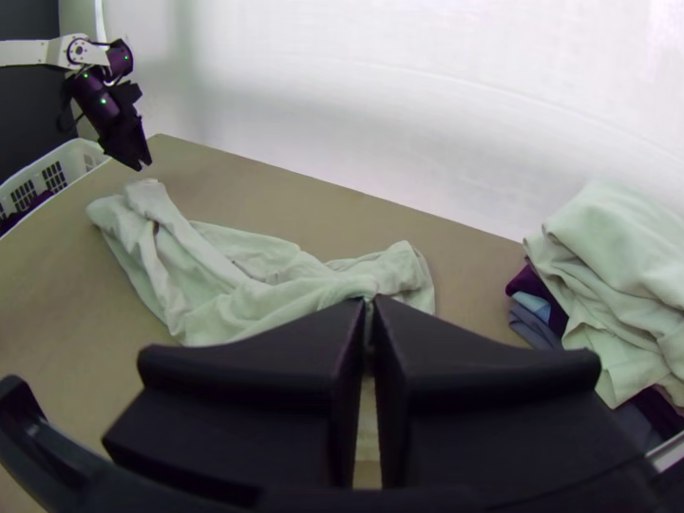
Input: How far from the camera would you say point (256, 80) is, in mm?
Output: I'd estimate 561 millimetres.
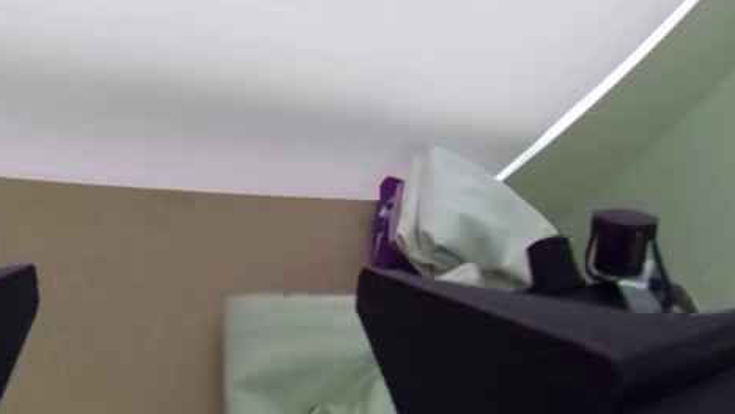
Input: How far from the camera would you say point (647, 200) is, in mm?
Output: I'd estimate 1765 millimetres.
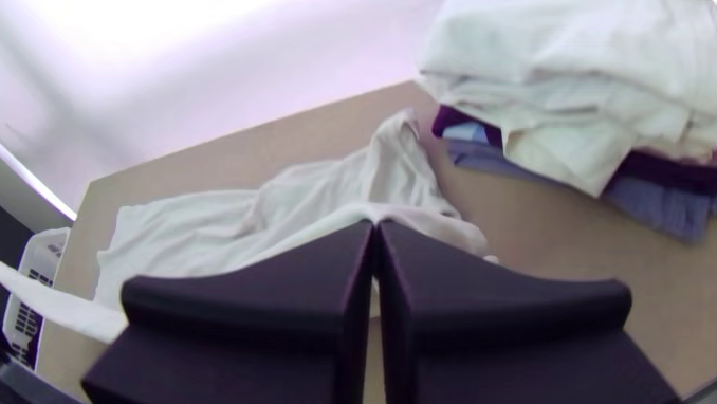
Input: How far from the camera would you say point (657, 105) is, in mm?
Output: I'd estimate 181 millimetres.
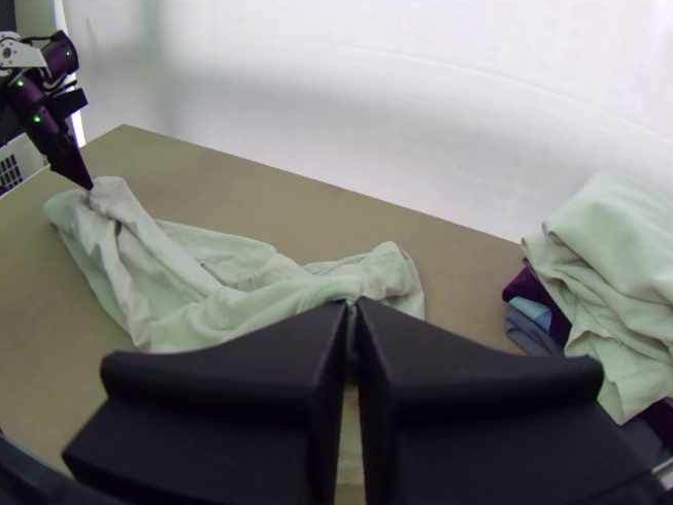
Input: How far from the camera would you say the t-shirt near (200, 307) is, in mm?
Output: I'd estimate 300 millimetres.
